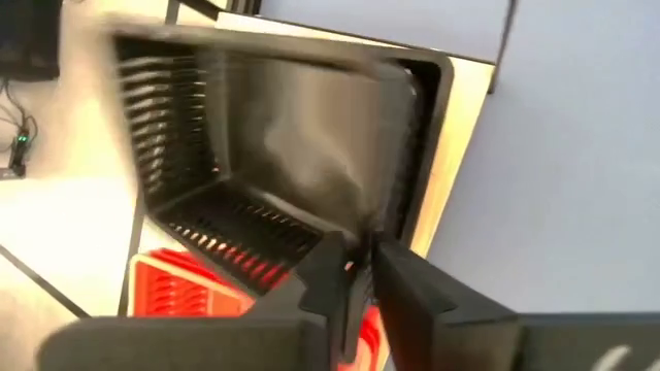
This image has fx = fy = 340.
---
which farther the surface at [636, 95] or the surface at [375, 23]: The surface at [375, 23]
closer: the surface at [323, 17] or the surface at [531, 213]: The surface at [531, 213]
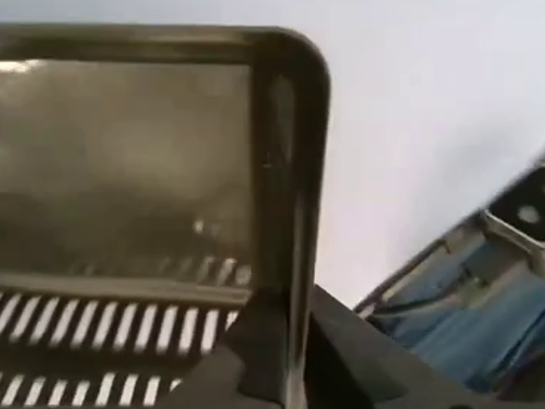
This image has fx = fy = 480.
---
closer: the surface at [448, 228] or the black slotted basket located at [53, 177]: The black slotted basket located at [53, 177]
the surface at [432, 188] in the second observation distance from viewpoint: 252 millimeters
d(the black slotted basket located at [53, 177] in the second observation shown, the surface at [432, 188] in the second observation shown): 181 millimeters
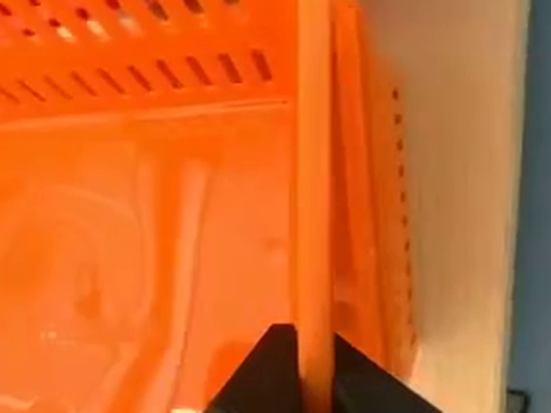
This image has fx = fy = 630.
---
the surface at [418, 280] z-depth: 204 millimeters
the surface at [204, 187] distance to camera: 184 millimeters
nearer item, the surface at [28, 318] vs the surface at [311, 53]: The surface at [311, 53]
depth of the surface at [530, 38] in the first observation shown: 209 millimeters
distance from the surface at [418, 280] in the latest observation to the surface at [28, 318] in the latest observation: 125 millimeters
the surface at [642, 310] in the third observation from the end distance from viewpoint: 199 millimeters
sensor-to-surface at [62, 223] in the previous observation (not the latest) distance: 169 millimeters
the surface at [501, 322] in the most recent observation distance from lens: 196 millimeters
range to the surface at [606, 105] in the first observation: 197 millimeters
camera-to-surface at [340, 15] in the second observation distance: 191 millimeters
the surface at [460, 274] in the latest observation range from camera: 198 millimeters
